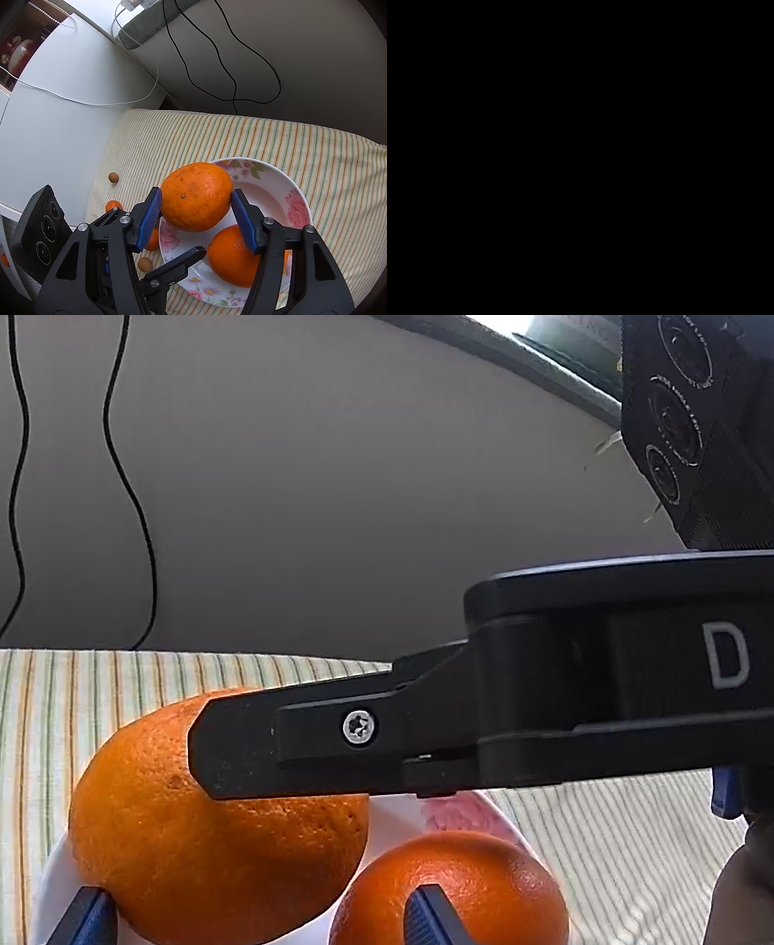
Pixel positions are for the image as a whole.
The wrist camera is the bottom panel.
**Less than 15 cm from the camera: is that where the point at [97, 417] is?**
no

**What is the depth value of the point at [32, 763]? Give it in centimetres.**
about 16.9 cm

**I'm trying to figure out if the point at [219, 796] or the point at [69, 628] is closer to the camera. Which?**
the point at [219, 796]

